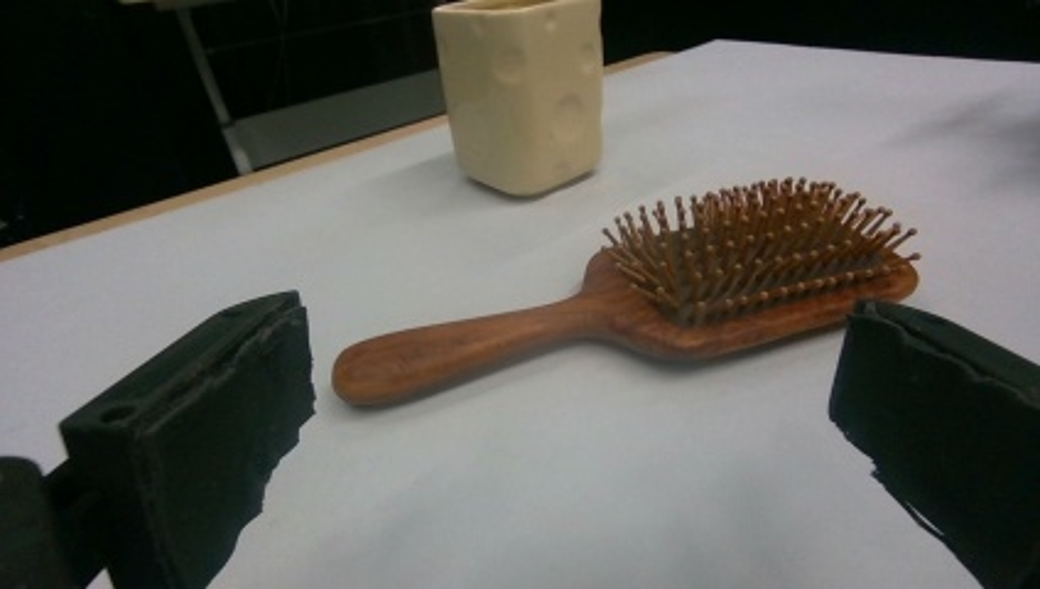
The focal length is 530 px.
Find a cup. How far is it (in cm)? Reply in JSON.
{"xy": [526, 94], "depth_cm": 30.5}
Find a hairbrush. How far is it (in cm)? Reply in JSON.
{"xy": [638, 300], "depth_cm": 21.5}
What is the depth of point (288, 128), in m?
1.643
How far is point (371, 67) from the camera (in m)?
1.707
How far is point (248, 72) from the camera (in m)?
1.505
